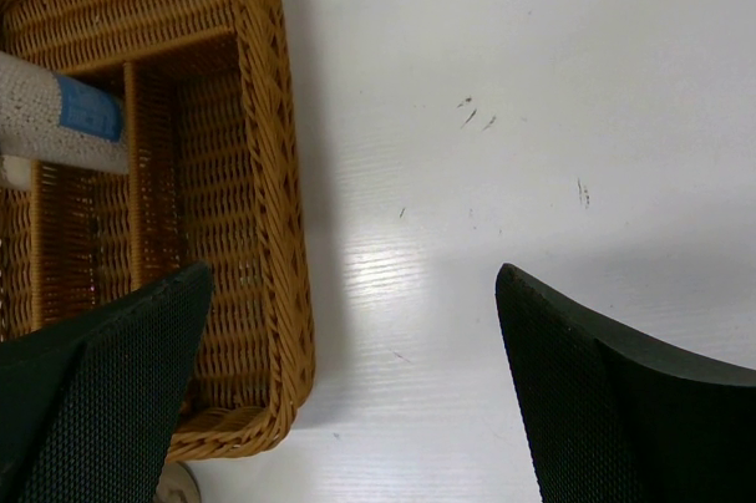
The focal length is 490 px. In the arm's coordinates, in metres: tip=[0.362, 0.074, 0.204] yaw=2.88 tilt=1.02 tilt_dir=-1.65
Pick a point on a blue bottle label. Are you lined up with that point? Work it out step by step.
Blue bottle label: pixel (90, 111)
Spot straight below the gripper: (442, 273)
Offset right in the picture ~ -0.220 m
Offset up in the picture ~ 0.106 m
Picture right, in the arm's axes = (cos(yaw), sin(yaw)) = (cos(2.88), sin(2.88)) = (-0.966, 0.259)
Picture up, in the arm's axes = (-sin(yaw), cos(yaw)) = (-0.259, -0.966)
Move = offset right * picture right + offset up * picture up = -0.220 * (-0.966, 0.259) + 0.106 * (-0.259, -0.966) = (0.185, -0.159) m
New position = tip + move = (0.362, 0.074) + (0.185, -0.159) = (0.547, -0.085) m
Distance to move = sqrt(0.185**2 + (-0.159)**2) = 0.244 m
Lined up (within 0.02 m)? 0.244 >= 0.02, so no
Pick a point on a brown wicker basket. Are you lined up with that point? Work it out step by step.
Brown wicker basket: pixel (156, 9)
Spot straight below the gripper: (442, 273)
Offset right in the picture ~ -0.228 m
Offset up in the picture ~ 0.213 m
Picture right, in the arm's axes = (cos(yaw), sin(yaw)) = (cos(2.88), sin(2.88)) = (-0.966, 0.259)
Picture up, in the arm's axes = (-sin(yaw), cos(yaw)) = (-0.259, -0.966)
Move = offset right * picture right + offset up * picture up = -0.228 * (-0.966, 0.259) + 0.213 * (-0.259, -0.966) = (0.165, -0.265) m
New position = tip + move = (0.362, 0.074) + (0.165, -0.265) = (0.527, -0.191) m
Distance to move = sqrt(0.165**2 + (-0.265)**2) = 0.312 m
Lined up (within 0.02 m)? 0.312 >= 0.02, so no
